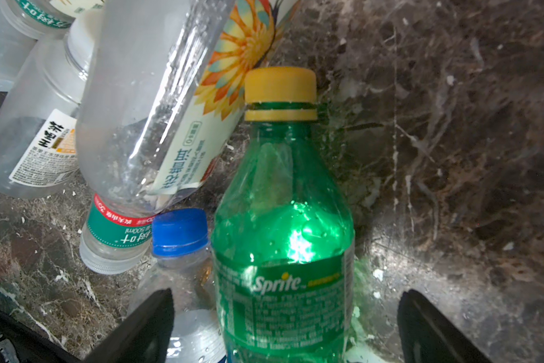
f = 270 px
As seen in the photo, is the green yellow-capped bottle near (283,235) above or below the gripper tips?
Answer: above
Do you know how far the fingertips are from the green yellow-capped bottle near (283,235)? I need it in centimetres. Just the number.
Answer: 2.1
